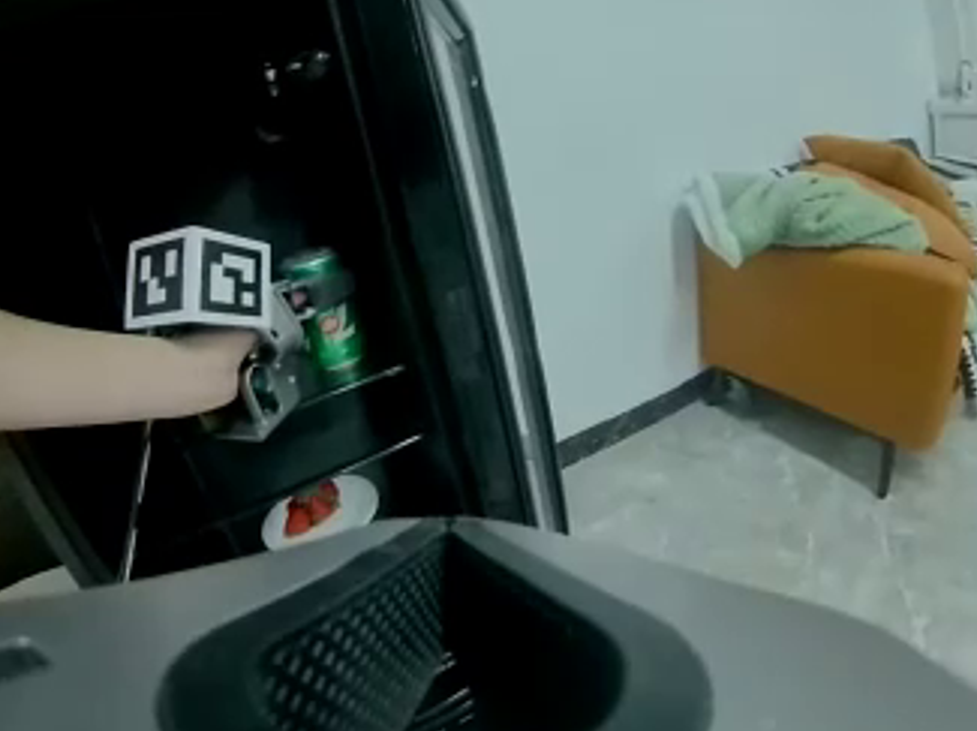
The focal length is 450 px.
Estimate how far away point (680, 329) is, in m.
1.219
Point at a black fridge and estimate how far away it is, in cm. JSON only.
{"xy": [287, 88], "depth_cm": 34.5}
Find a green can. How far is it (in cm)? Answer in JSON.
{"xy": [320, 293], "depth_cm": 40.2}
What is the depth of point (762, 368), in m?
1.059
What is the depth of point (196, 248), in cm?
26.8
